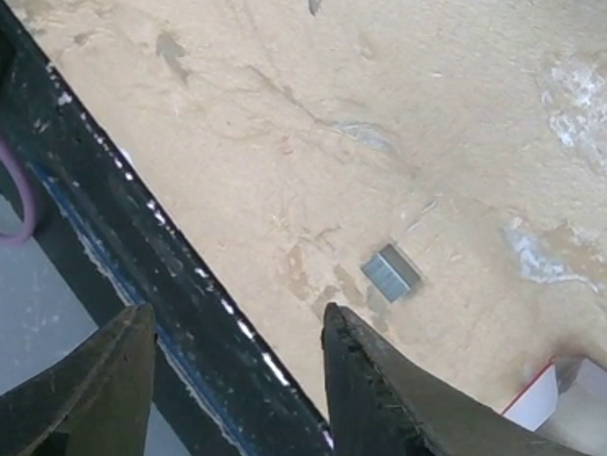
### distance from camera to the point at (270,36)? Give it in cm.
about 25.7 centimetres

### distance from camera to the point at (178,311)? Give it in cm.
about 36.2 centimetres

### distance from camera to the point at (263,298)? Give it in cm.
about 32.0 centimetres

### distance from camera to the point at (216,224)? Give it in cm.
about 31.9 centimetres

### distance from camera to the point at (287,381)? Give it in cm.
about 33.3 centimetres

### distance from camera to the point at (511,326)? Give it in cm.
about 24.8 centimetres

